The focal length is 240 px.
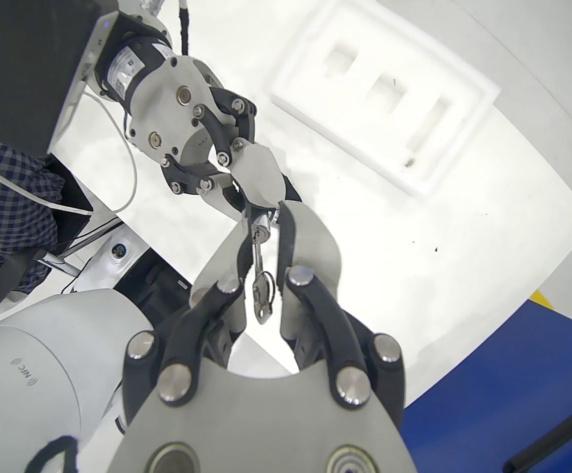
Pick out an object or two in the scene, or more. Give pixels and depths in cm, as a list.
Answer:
- white foam tray (384, 90): 36.2 cm

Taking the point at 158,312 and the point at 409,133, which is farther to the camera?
the point at 158,312

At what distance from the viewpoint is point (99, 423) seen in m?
0.33

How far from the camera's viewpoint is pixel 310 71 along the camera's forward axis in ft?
1.17

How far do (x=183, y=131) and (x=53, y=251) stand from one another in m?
0.73

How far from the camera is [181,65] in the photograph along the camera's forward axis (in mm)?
137

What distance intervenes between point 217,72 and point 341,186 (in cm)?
29.9

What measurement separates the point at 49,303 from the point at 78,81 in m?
0.41

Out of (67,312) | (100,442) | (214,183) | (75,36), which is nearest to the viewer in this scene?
(75,36)

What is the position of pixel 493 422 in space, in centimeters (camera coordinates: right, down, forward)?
(34.8, 31.2, 38.8)

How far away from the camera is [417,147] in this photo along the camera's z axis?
0.37 m

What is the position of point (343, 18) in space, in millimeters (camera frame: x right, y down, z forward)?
(92, -345, 342)

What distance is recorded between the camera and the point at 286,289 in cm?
8.7

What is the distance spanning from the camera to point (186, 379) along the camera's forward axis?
58 millimetres

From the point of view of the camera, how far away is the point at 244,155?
0.15m

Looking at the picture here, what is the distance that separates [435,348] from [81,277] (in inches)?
40.57

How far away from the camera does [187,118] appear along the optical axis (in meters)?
0.15

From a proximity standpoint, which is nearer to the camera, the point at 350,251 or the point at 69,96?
the point at 69,96
